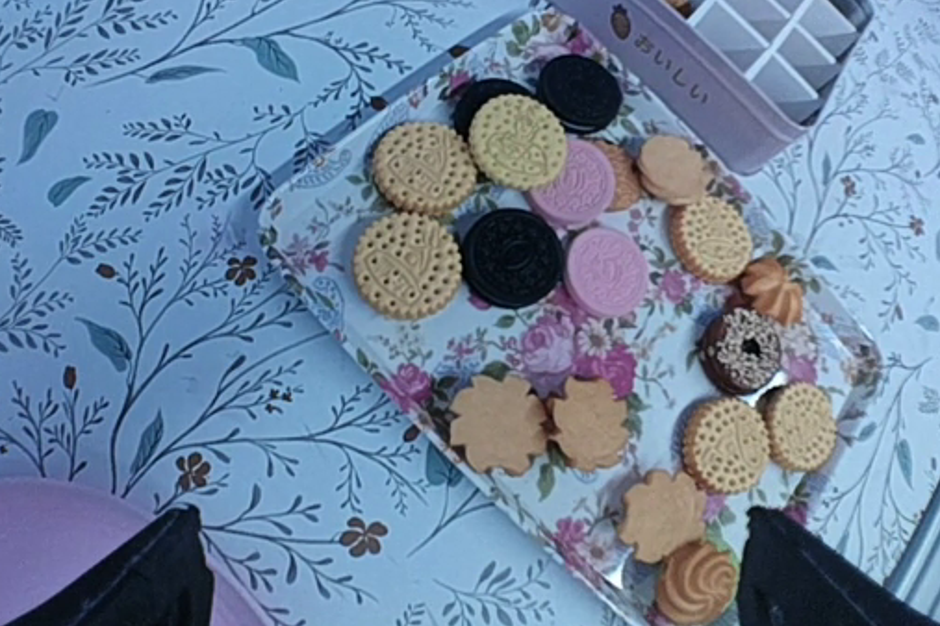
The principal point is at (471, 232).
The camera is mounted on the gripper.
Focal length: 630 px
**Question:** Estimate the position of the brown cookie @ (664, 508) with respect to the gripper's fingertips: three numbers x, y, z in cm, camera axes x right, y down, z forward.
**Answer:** [8.6, 7.1, 16.0]

